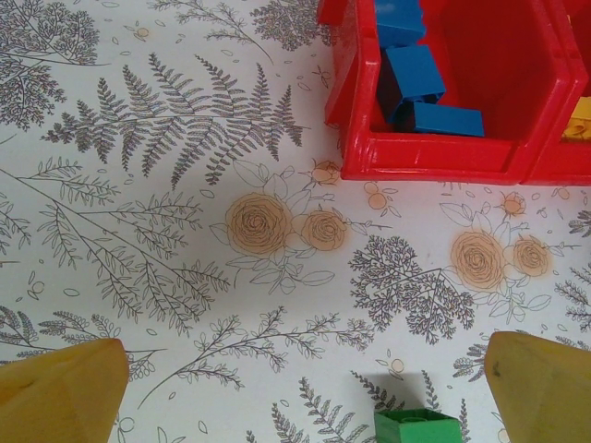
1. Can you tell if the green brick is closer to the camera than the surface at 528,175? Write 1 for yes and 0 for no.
1
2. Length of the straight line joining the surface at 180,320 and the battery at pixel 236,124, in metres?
no battery in view
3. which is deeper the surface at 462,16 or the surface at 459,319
the surface at 462,16
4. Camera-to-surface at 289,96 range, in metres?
0.254 m
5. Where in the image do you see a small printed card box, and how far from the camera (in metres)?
no small printed card box in this image
